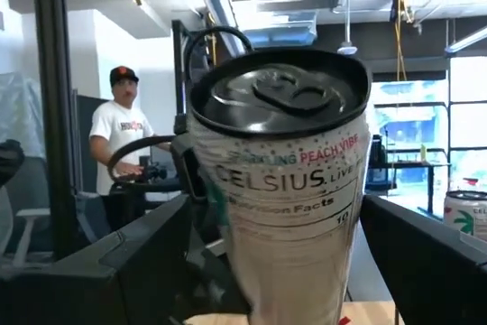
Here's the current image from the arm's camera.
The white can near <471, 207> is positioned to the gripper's right.
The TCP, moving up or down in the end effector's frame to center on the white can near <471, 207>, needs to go 11 centimeters down.
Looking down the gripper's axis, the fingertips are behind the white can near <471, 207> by 20 centimeters.
